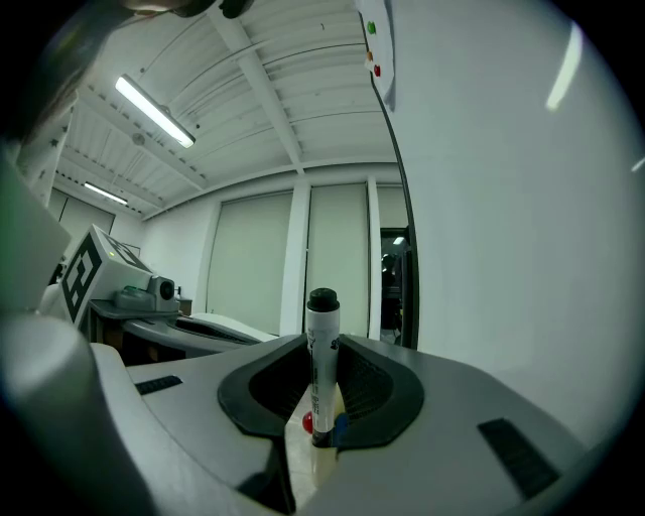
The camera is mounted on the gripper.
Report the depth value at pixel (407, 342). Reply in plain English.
The distance between the camera and pixel (407, 342) comes out to 183 mm.

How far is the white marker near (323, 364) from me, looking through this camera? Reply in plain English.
The estimated depth of the white marker near (323, 364) from the camera is 83 mm.

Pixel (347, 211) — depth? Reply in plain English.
The camera is separated from pixel (347, 211) by 1881 mm.

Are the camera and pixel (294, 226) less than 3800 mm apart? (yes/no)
Yes

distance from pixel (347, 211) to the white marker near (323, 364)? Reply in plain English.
Going straight from pixel (347, 211) to the white marker near (323, 364) covers 1933 mm.

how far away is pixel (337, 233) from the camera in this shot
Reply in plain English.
The image puts pixel (337, 233) at a depth of 1858 mm.

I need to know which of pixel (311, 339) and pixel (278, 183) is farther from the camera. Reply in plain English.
Between pixel (311, 339) and pixel (278, 183), the greater distance from the camera belongs to pixel (278, 183).

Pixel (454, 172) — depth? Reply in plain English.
The z-distance from the camera to pixel (454, 172) is 87 mm.

